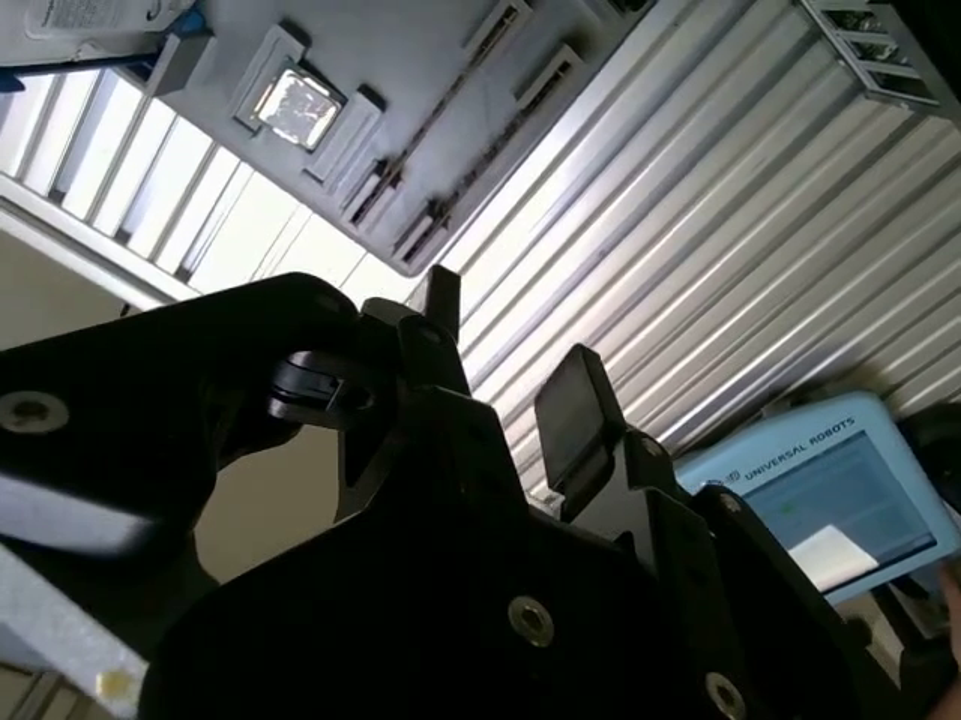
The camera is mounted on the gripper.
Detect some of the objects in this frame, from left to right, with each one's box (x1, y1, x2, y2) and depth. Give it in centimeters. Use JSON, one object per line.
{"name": "gray assembly board", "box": [149, 0, 644, 274], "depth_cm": 31.6}
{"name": "square metal chip", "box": [255, 68, 341, 152], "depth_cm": 31.0}

